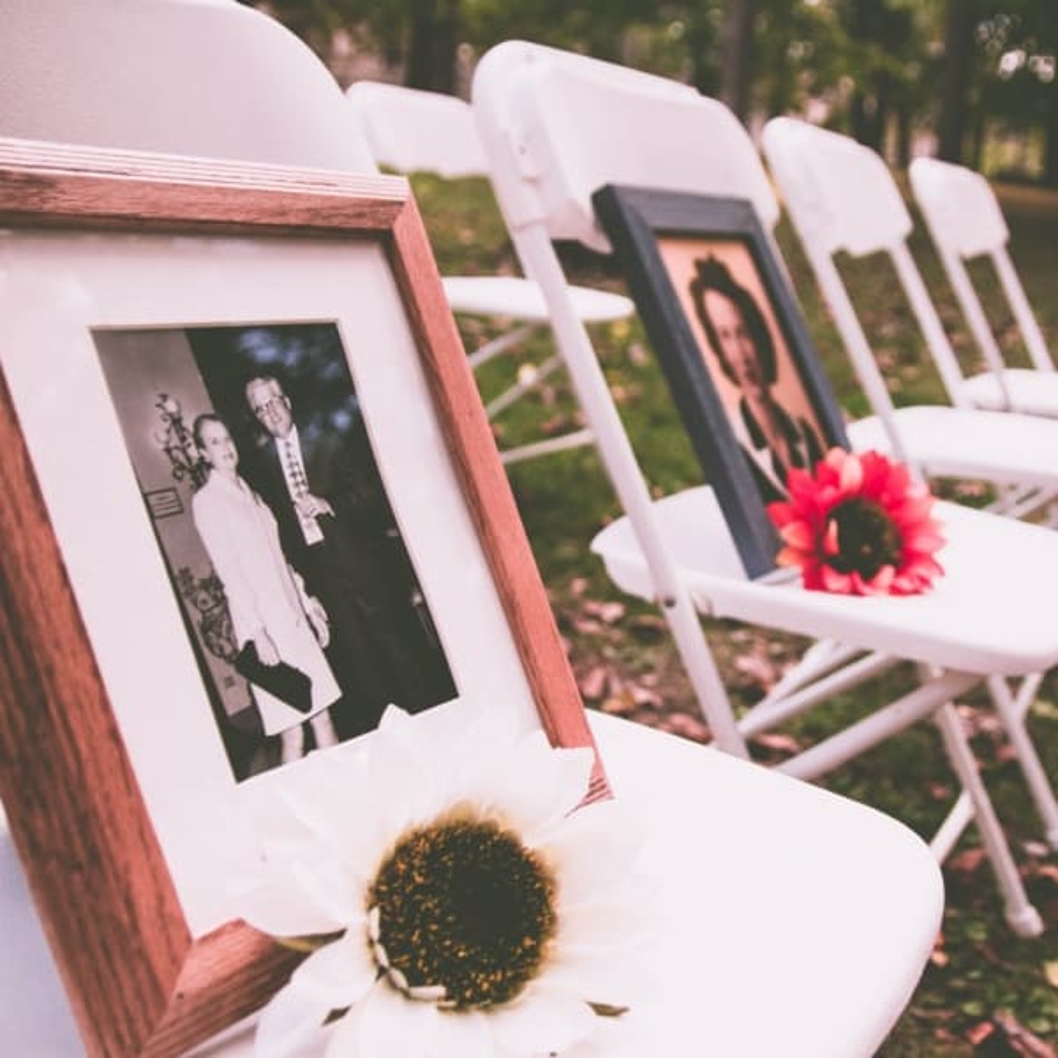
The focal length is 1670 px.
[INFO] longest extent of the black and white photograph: 173 mm
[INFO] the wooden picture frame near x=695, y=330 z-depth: 1084 mm
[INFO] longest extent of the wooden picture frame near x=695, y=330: 258 mm
